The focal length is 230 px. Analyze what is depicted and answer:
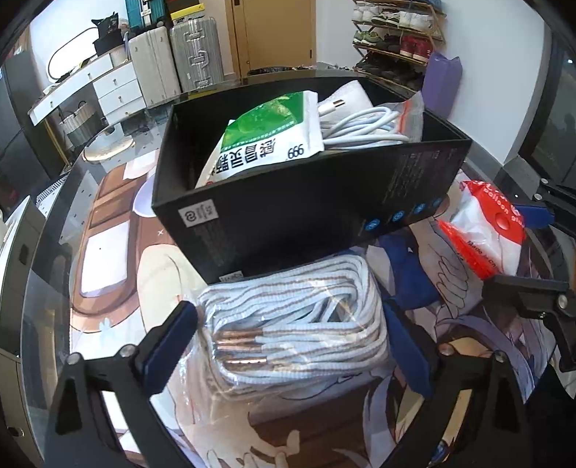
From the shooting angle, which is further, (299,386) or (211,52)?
(211,52)

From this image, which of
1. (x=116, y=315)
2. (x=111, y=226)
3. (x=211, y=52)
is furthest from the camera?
(x=211, y=52)

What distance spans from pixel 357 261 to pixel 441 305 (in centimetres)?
7.0

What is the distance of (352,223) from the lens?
118mm

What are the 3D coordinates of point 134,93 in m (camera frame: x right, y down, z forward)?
(-1.141, -1.059, 1.135)

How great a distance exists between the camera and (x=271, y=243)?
0.10 m

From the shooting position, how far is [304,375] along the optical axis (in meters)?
0.08

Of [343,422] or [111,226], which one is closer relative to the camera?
[343,422]

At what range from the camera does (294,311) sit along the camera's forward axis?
0.325ft

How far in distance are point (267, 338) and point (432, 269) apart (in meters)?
0.12

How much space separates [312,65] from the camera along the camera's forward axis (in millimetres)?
1825

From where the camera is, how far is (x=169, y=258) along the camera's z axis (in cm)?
14.0

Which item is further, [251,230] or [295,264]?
[295,264]

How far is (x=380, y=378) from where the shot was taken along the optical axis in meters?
0.09

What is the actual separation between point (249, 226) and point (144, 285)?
97 mm

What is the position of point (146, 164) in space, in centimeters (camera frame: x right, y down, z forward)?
(-16.4, -8.1, 21.5)

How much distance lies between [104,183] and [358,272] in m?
0.29

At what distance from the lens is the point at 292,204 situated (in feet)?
0.29

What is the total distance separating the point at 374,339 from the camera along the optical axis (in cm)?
8.7

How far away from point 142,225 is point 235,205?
12.9 cm

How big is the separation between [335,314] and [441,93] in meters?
1.47

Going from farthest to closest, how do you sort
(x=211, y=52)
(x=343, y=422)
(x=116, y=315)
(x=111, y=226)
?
1. (x=211, y=52)
2. (x=111, y=226)
3. (x=116, y=315)
4. (x=343, y=422)

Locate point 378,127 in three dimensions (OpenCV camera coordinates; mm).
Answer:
(44, -52, 95)
